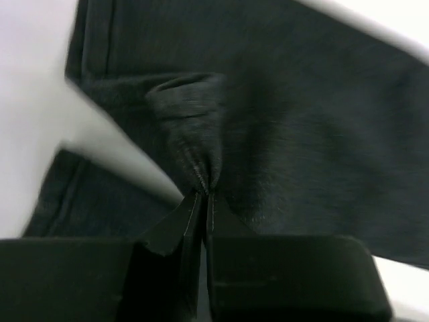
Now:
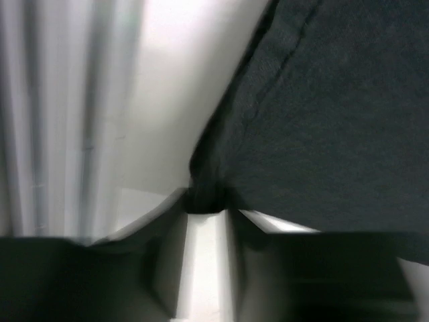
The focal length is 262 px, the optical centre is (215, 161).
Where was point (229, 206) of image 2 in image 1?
on the gripper
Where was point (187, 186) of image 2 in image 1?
moved
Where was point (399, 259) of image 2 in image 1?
on the gripper
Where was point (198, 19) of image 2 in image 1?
out of view
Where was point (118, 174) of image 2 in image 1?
out of view
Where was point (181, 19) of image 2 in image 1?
out of view
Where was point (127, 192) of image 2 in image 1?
out of view
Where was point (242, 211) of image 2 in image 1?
on the gripper
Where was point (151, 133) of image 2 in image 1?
out of view
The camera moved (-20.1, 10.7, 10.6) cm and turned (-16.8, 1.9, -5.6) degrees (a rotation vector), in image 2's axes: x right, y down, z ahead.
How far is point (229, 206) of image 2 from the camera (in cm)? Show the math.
Match in image 1: it moves with the camera, so can't triangulate
Estimated depth: about 11.4 cm
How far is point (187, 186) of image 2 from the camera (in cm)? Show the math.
Match in image 1: it moved, so can't triangulate
Estimated depth: about 14.9 cm
